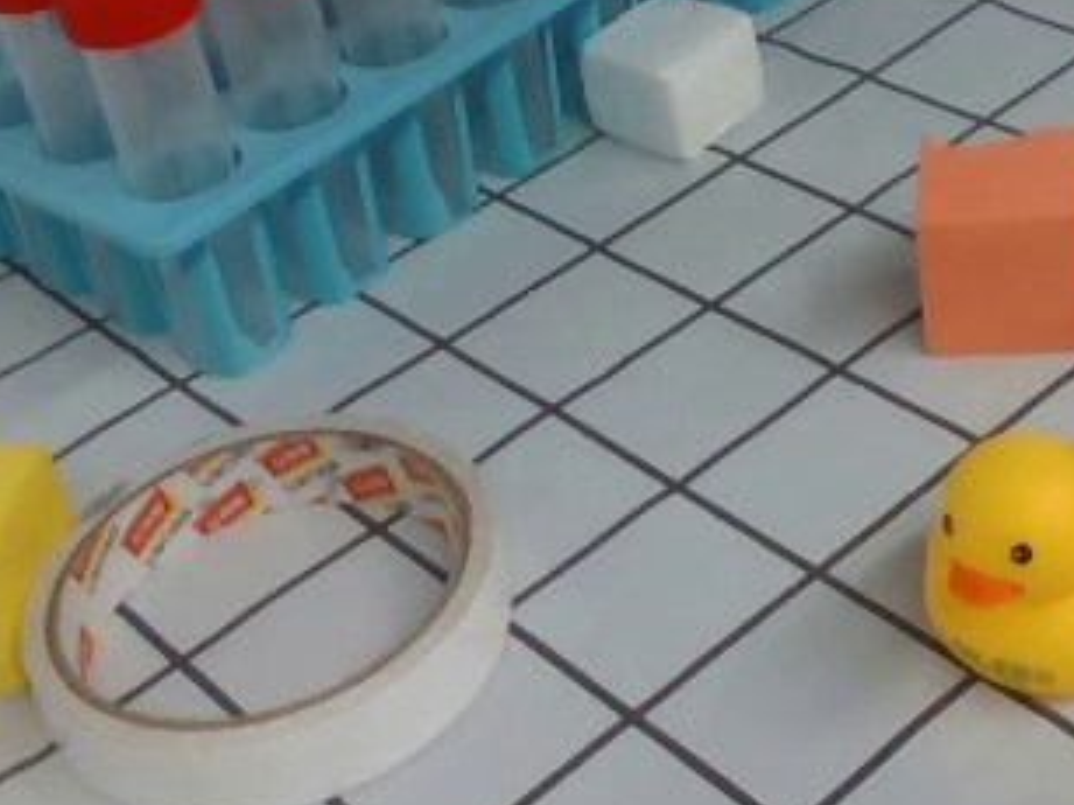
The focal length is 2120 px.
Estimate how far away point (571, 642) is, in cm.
41.8
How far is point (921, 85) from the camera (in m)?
0.59
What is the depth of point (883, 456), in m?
0.46
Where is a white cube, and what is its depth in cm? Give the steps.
Pixel: (669, 75)
Edges: (599, 124), (751, 23)
Size in pixels = √((751 - 599)² + (124 - 23)²) = 182 px
True size ≈ 4.9 cm
Distance = focal length · true size / size in pixels = 2120 · 4.9 / 182 = 57.1 cm
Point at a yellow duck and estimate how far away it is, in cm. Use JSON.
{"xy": [1058, 565], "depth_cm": 37.5}
